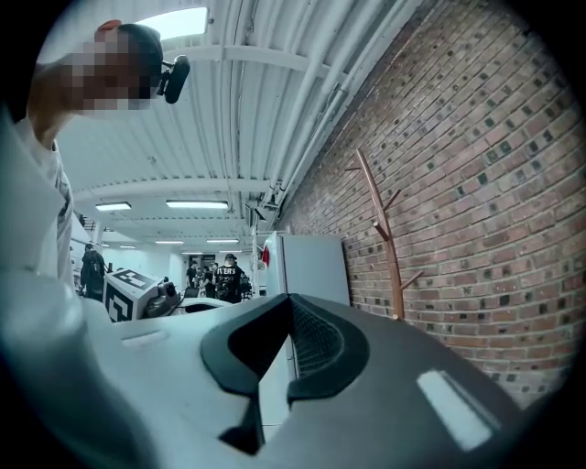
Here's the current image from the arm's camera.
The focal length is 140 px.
> Tell me the distance between the camera and the point at (301, 253). In feet, please.
Approx. 3.1 ft.
> Tell me the distance between the camera and the point at (256, 112). In feet, please.
Approx. 4.2 ft.
> Tell me the distance between the camera and the point at (195, 212). In feet, please.
Approx. 11.0 ft.
> Tell me the distance between the camera and the point at (255, 240). In feet, please.
Approx. 8.0 ft.
> Tell me the distance between the camera and the point at (274, 110). In feet, please.
Approx. 4.2 ft.
